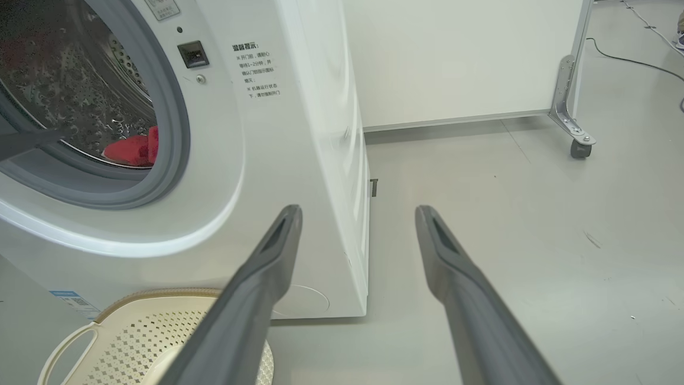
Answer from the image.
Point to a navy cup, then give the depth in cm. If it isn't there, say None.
None
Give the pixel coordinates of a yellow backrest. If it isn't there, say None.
None
Need depth of the washing machine at (x=300, y=123) from the camera. If it isn't there, say None.
26.9 cm
At which pixel can you see a wheeled white partition, and how far away, in cm? If it isn't there, say None.
(x=454, y=46), 74.6 cm
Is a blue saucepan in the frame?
no
